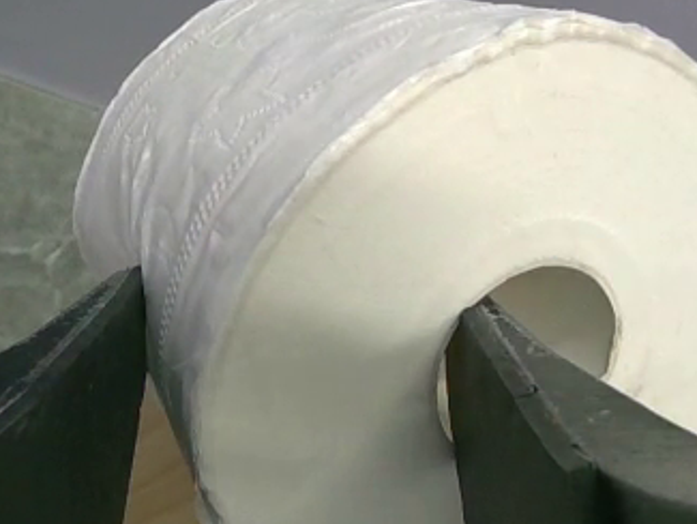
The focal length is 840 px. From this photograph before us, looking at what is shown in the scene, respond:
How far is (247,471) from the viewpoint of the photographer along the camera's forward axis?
0.127 meters

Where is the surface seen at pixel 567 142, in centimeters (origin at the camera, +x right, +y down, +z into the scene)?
(3.4, -1.8, 12.9)

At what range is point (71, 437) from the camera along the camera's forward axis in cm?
10.1

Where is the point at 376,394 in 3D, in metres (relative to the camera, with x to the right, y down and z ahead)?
(0.004, 0.020, 0.132)

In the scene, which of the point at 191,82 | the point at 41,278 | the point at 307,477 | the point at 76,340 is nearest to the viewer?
the point at 76,340

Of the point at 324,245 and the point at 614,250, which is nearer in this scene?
the point at 324,245

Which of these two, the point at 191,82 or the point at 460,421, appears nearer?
the point at 460,421

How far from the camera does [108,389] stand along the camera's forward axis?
0.381 feet

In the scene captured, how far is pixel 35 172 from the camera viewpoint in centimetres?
70.5

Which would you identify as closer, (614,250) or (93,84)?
(614,250)

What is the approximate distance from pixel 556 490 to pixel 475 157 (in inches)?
2.26

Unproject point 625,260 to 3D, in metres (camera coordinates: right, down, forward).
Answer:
(0.047, 0.000, 0.143)

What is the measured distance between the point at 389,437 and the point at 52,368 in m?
0.057

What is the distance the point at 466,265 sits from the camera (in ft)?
0.427

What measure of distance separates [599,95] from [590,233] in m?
0.023

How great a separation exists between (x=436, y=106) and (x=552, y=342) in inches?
2.46

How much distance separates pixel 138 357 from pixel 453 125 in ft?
0.198

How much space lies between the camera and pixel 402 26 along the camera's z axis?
0.426ft

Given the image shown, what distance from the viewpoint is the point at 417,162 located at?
0.119m

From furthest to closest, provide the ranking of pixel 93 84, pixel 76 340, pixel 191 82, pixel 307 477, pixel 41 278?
1. pixel 93 84
2. pixel 41 278
3. pixel 191 82
4. pixel 307 477
5. pixel 76 340

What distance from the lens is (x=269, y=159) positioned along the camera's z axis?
122mm

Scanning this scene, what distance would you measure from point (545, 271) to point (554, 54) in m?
0.042

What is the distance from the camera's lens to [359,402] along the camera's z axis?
0.430ft
